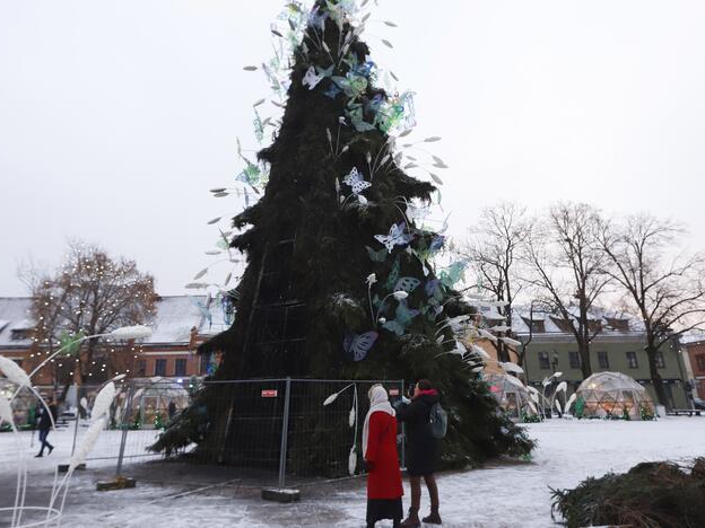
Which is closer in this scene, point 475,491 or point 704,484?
point 704,484

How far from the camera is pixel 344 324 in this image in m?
9.06

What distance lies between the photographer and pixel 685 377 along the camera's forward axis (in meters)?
50.2

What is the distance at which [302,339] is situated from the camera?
10.2 metres

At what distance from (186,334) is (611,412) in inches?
1150

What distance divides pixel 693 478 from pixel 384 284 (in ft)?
19.8

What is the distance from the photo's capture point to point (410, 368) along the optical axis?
925 centimetres

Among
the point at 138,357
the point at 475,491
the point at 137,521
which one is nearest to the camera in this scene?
the point at 137,521

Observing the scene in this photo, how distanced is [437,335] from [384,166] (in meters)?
4.29

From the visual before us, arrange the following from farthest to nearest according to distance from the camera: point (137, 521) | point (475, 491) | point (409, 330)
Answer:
1. point (409, 330)
2. point (475, 491)
3. point (137, 521)

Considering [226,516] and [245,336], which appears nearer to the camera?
[226,516]

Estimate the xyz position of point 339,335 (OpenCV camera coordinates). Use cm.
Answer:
(-26, 142, 930)

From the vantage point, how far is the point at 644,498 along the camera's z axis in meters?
4.42

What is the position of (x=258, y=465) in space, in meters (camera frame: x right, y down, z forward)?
(-1.95, 4.16, 9.70)

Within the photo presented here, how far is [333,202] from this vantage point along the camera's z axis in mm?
10335

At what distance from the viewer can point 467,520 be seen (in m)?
5.61

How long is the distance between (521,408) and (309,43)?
2439cm

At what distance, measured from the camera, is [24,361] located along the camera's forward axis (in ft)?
118

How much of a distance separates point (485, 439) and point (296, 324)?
191 inches

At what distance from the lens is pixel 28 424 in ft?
75.9

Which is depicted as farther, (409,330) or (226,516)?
(409,330)

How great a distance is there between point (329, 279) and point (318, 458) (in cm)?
336

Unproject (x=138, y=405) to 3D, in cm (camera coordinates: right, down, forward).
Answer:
(-955, 632, 2096)
